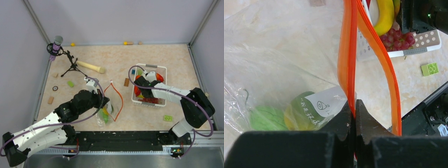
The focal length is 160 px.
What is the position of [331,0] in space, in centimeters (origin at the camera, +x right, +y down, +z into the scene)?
(-0.8, -18.3, 35.9)

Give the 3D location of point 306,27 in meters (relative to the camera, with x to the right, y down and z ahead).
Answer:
(-0.058, -0.111, 0.328)

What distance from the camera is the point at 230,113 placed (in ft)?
0.859

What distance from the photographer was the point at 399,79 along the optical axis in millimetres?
410

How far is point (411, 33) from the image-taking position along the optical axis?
39.2 centimetres

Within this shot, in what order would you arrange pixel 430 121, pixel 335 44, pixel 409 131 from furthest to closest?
1. pixel 430 121
2. pixel 409 131
3. pixel 335 44

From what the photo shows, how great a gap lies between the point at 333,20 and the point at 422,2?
17.9 cm

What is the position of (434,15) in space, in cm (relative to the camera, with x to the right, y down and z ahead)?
(16.0, -11.2, 24.7)

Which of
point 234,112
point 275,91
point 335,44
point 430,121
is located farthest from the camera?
point 430,121

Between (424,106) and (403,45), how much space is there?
189mm

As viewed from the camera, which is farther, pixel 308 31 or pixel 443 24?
pixel 308 31

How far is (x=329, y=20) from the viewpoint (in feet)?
1.151

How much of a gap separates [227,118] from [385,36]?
34.0cm

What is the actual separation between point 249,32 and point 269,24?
1.40 inches

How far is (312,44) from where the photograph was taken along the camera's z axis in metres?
0.328

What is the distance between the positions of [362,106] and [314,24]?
26.3 cm

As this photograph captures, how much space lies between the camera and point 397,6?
1.249 feet

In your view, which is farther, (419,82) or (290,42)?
(419,82)

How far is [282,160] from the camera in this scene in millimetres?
32

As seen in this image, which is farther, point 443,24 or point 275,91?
point 275,91

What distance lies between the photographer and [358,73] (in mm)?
362

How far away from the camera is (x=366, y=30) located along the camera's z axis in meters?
0.137
